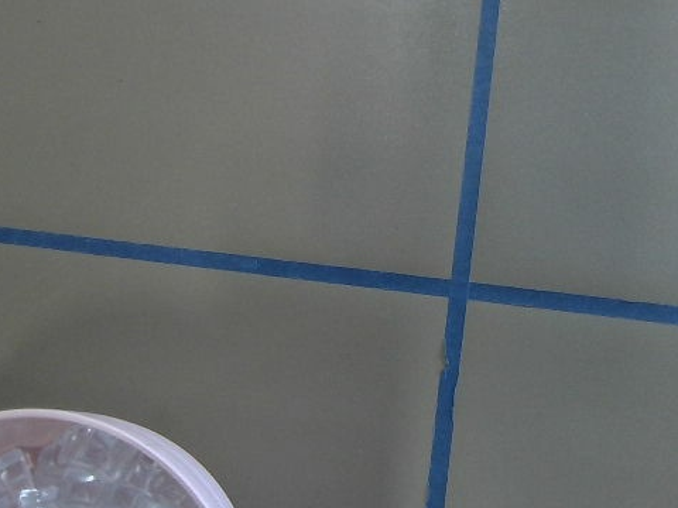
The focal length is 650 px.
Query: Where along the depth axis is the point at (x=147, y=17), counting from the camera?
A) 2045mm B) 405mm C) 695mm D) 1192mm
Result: B
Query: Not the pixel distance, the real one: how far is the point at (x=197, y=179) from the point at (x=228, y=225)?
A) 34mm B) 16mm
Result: A
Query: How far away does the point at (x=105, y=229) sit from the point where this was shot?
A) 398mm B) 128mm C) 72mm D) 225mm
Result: A
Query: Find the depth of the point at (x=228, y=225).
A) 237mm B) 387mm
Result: B
